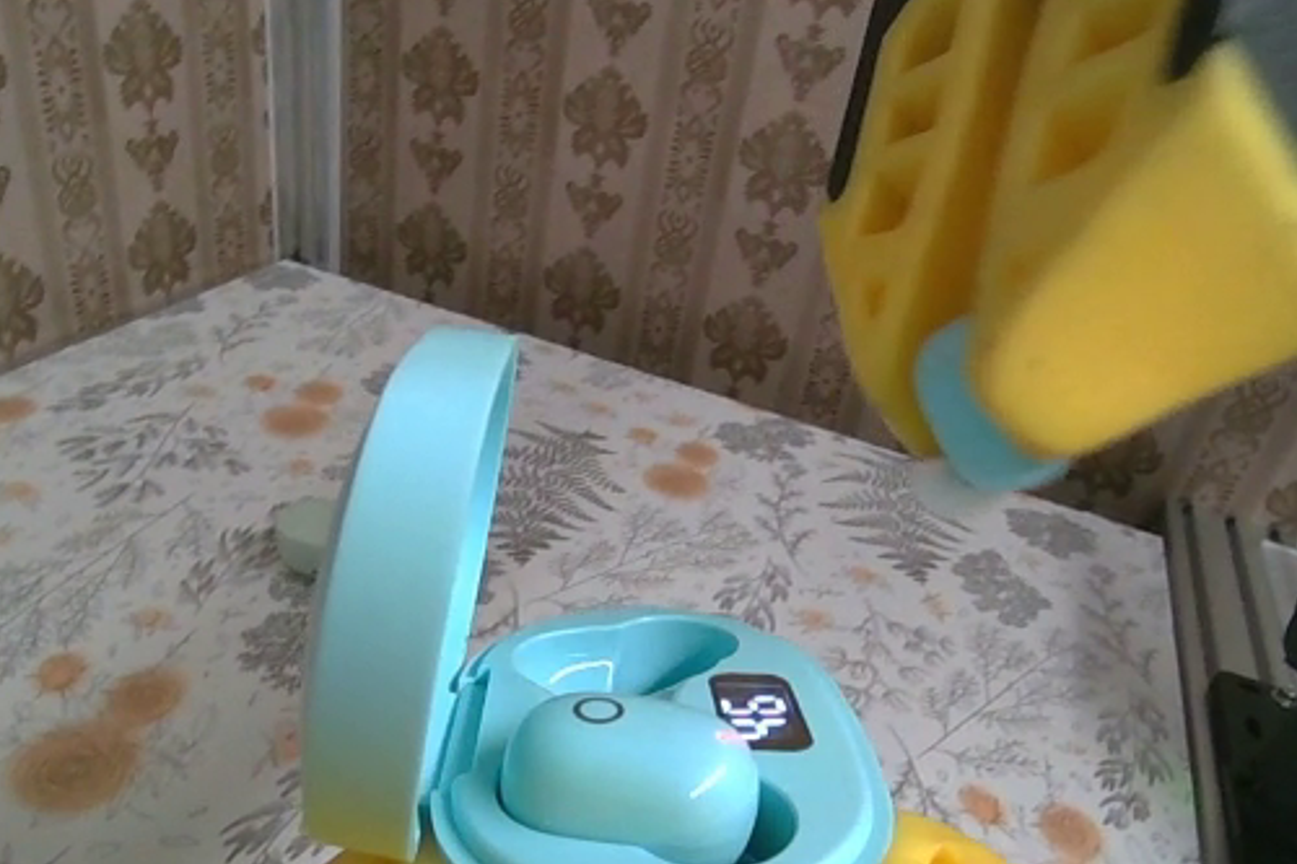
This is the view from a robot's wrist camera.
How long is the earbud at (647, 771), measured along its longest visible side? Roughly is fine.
0.02 m
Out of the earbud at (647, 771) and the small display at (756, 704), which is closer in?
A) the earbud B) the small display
A) the earbud
